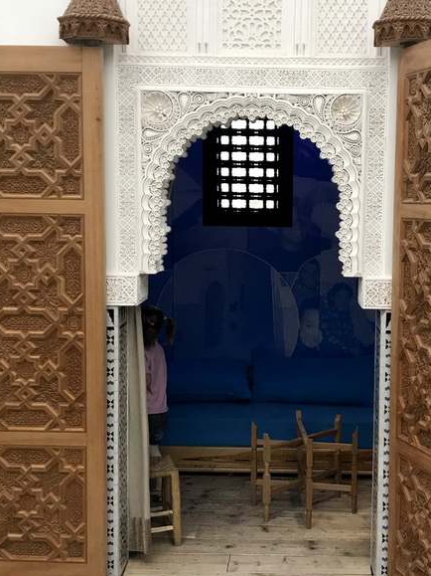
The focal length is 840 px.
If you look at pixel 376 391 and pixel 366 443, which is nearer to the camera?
pixel 376 391

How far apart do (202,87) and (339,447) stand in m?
1.97

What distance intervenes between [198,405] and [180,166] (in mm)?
1633

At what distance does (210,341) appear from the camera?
222 inches

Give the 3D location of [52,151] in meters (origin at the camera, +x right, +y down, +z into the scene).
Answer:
(-0.60, -0.50, 3.16)

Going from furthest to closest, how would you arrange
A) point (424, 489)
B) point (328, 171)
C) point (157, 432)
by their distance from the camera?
point (328, 171) > point (157, 432) > point (424, 489)

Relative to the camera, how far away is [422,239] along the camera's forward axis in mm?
2969

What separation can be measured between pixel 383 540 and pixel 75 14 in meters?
2.29

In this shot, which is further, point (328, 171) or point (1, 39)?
point (328, 171)

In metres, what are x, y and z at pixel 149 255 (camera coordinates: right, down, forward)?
(-0.25, -0.13, 3.25)

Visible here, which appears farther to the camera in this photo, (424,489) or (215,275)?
(215,275)

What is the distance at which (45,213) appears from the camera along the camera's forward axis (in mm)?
3187

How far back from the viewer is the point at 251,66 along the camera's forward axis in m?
3.14

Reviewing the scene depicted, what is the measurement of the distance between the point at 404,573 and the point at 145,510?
1092 mm

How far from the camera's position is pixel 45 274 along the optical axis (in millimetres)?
3221

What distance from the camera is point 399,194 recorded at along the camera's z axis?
3083 millimetres

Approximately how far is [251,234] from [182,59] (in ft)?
8.19

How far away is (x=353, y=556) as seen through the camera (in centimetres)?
359

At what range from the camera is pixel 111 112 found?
126 inches

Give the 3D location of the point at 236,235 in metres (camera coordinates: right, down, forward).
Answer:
(0.14, -0.35, 5.60)

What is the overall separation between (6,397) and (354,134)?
1.65 m

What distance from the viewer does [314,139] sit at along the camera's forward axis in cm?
317

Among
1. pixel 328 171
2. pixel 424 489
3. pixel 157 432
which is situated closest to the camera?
pixel 424 489
